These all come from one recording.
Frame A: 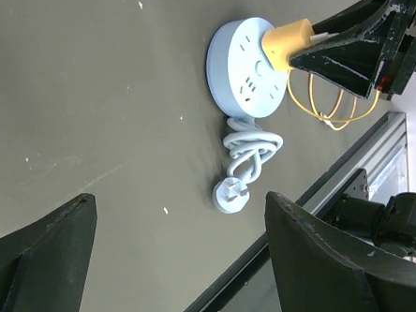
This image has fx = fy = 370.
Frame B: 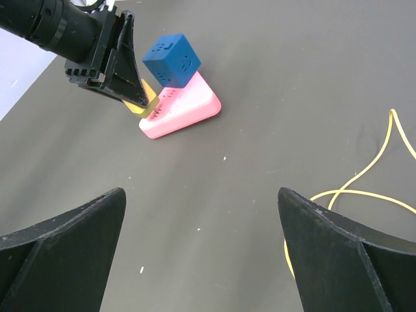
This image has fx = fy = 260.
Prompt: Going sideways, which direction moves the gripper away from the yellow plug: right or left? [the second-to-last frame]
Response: left

